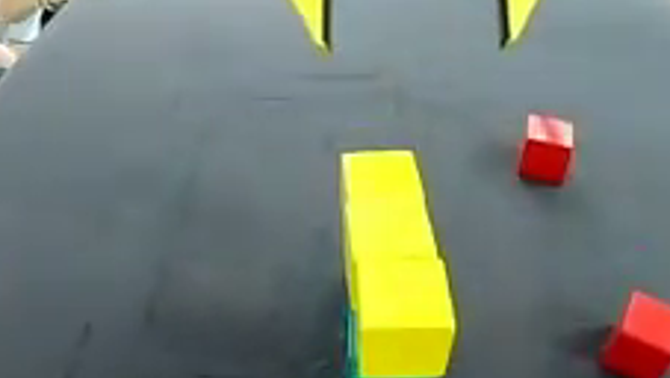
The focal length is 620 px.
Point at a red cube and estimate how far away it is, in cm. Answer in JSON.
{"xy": [647, 338], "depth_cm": 26.3}
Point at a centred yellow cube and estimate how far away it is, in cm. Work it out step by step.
Location: (399, 296)
Edge pixels: (356, 322), (453, 317)
Size in pixels = √((453 − 356)² + (322 − 317)²) = 97 px
Real size ≈ 3.2 cm
Distance = focal length × real size ÷ size in pixels = 620 × 3.2 ÷ 97 = 20.5 cm
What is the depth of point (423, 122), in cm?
42.3
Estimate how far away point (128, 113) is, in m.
0.432
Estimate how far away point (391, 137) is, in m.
0.411
